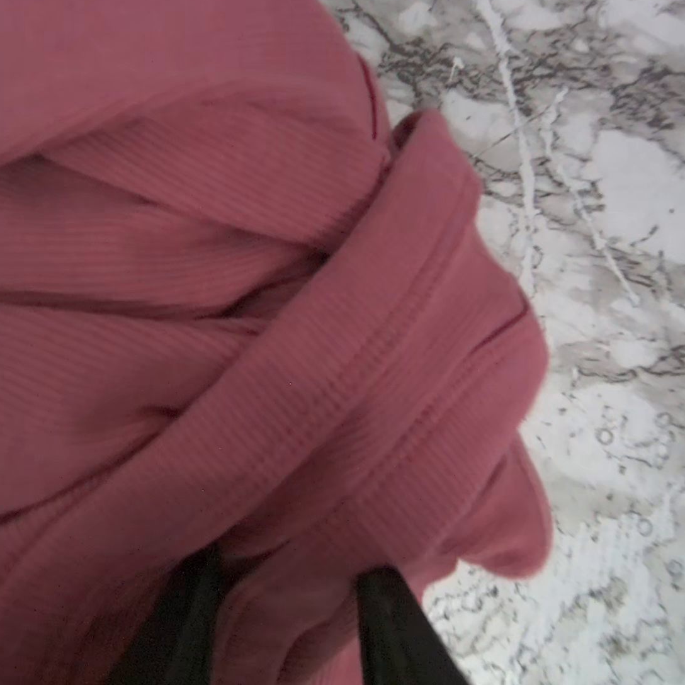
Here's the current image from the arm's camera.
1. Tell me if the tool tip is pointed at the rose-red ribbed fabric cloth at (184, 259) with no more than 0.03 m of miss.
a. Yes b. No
b. No
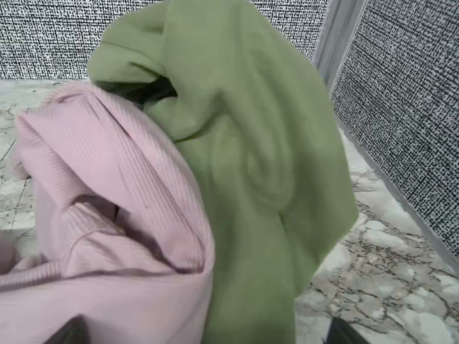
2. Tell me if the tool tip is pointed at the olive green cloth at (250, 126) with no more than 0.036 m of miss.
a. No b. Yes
a. No
